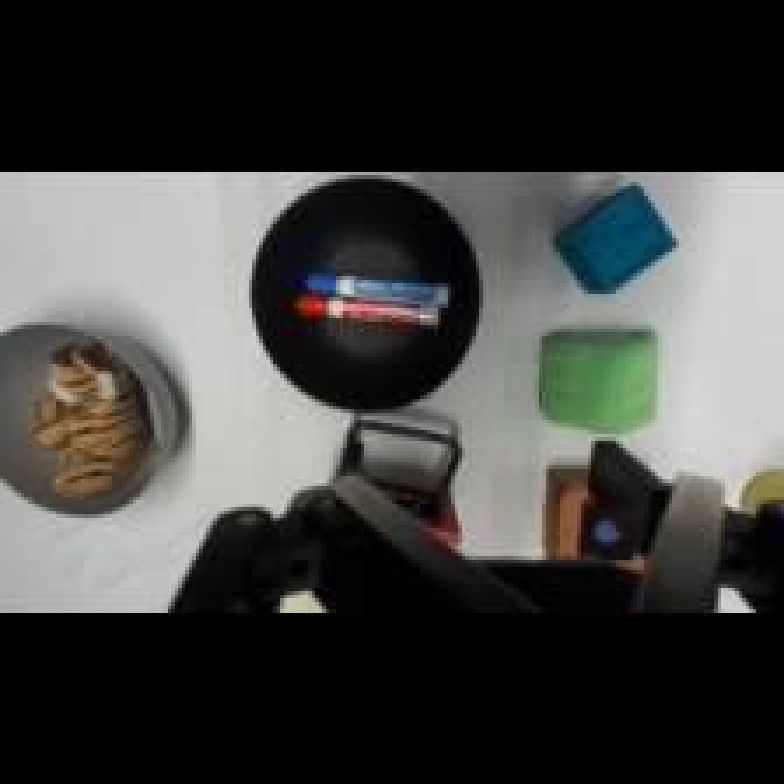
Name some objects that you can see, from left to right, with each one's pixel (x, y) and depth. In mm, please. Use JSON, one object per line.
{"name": "gray bowl", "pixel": [26, 470], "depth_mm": 403}
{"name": "red marker", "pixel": [309, 306], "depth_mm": 365}
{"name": "blue marker", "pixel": [320, 285], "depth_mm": 365}
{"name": "black bowl", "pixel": [351, 225], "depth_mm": 359}
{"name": "orange wooden box", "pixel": [568, 491], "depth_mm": 367}
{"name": "green block", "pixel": [596, 383], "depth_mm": 341}
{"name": "blue cube", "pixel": [621, 239], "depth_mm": 313}

